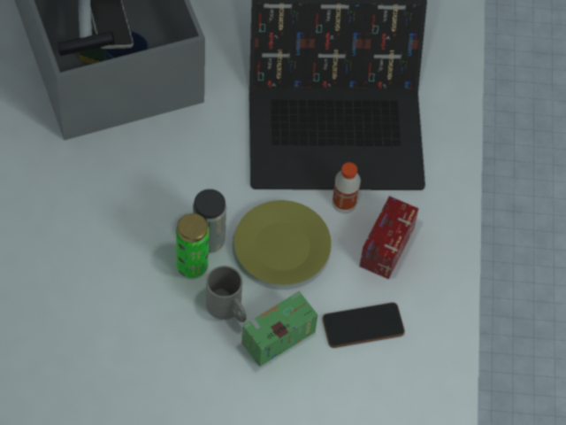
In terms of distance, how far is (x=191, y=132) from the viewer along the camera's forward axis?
11.233ft

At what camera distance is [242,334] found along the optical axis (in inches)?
123.99

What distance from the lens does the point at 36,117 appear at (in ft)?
11.234

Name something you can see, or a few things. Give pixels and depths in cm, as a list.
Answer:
- phone [363,325]: 320.9 cm
- laptop [336,93]: 347.6 cm

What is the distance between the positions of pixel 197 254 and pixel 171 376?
0.235 meters

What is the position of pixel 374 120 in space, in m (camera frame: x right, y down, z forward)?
(0.188, -0.188, 3.445)

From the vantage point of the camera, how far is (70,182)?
3349 mm

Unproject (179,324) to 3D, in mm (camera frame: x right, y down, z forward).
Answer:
(-198, 214, 3200)

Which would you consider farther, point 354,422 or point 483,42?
point 483,42

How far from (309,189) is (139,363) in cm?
50.7

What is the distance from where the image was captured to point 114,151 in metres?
3.391

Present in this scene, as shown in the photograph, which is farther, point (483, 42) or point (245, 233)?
point (483, 42)

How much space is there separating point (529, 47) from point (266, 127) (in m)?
1.543

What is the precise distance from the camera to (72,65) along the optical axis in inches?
137.40

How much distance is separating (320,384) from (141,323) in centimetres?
36.2

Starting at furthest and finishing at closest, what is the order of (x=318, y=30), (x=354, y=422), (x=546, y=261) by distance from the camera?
(x=546, y=261)
(x=318, y=30)
(x=354, y=422)

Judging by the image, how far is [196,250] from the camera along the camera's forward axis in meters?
3.154

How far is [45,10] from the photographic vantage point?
3.560 metres
